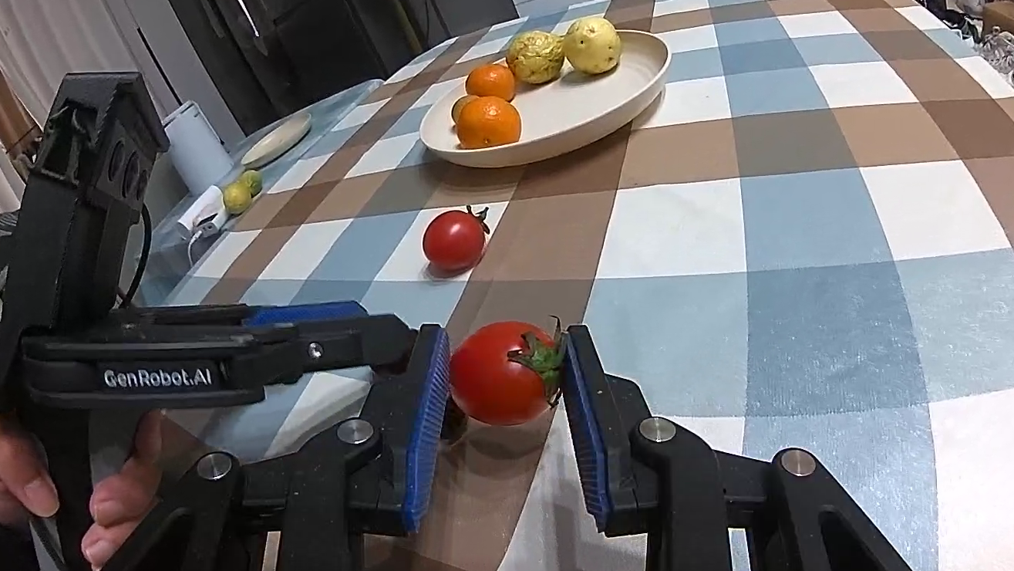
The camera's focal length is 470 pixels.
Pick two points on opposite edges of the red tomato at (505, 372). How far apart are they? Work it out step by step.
Physical size ≈ 2.9 cm
Opposite edges: (505, 321), (505, 426)
Size in pixels = 426 - 321 = 105 px
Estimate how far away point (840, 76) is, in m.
0.252
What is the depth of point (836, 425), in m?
0.111
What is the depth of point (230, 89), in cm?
260.9
